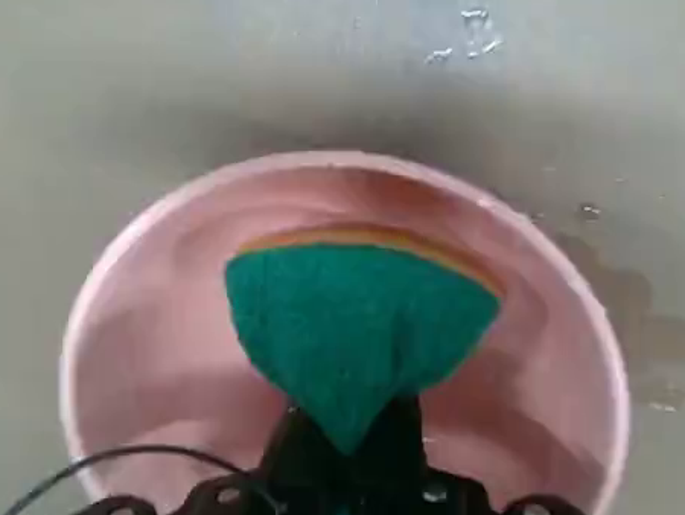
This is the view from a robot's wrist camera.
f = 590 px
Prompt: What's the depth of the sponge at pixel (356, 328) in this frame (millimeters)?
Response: 134 mm

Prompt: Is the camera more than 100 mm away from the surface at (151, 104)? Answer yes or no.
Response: yes

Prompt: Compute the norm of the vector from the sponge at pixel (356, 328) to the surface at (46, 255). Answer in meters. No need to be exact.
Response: 0.12 m

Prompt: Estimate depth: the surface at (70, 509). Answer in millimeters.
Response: 236 mm

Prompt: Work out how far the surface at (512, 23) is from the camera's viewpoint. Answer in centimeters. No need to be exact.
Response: 16 cm

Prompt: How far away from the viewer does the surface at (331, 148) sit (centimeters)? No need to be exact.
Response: 18 cm

